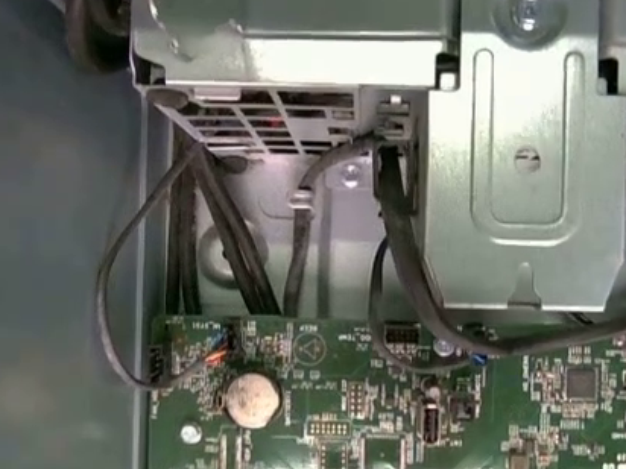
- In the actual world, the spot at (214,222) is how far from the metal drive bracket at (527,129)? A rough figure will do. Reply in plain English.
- Straight line: 134 mm.
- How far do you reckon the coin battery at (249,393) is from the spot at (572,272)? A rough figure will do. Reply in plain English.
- They're about 126 mm apart.
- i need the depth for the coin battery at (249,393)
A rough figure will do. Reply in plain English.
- Close to 218 mm.
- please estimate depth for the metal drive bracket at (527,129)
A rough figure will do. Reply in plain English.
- 142 mm.
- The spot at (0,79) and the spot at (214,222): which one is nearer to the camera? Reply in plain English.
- The spot at (0,79) is closer to the camera.
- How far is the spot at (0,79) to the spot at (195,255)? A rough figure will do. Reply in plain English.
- Straight line: 114 mm.
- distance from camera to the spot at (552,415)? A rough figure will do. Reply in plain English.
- The camera is 215 mm from the spot at (552,415).
